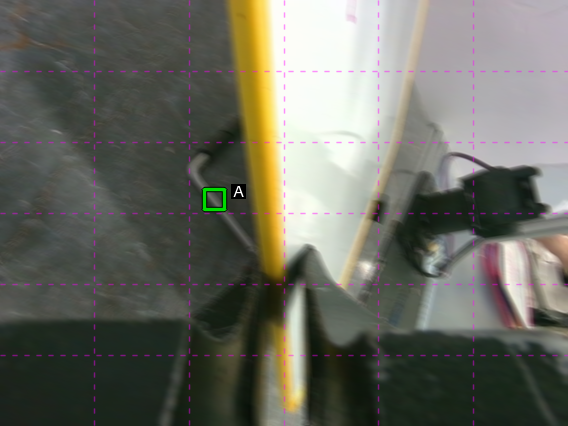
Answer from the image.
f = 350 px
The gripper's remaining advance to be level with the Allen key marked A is 8.2cm.
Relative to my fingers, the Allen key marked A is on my left.
